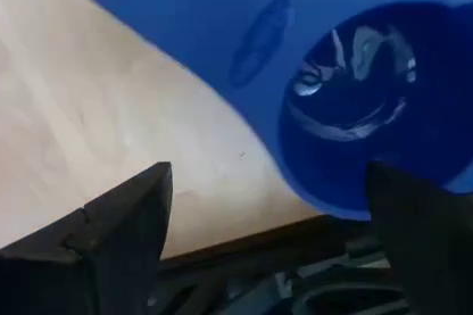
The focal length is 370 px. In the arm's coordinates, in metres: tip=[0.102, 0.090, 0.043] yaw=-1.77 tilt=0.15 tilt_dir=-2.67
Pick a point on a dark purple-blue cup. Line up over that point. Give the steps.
Dark purple-blue cup: pixel (378, 99)
Going straight down, the gripper lands at: (244, 97)
Gap right in the image ≈ 0.057 m
Gap up in the image ≈ -0.001 m
Image right, in the arm's axes = (cos(yaw), sin(yaw)) = (cos(-1.77), sin(-1.77)) = (-0.198, -0.980)
Image up, in the arm's axes = (-sin(yaw), cos(yaw)) = (0.980, -0.198)
Move = gap right × image right + gap up × image up = 0.057 × (-0.198, -0.980) + (-0.001) × (0.980, -0.198) = (-0.012, -0.056) m
Goal = tip + move = (0.102, 0.090) + (-0.012, -0.056) = (0.090, 0.034) m
Length of the move = √((-0.012)² + (-0.056)²) = 0.057 m
Lined up before moving (within 0.02 m)? 0.057 ≥ 0.02, so no
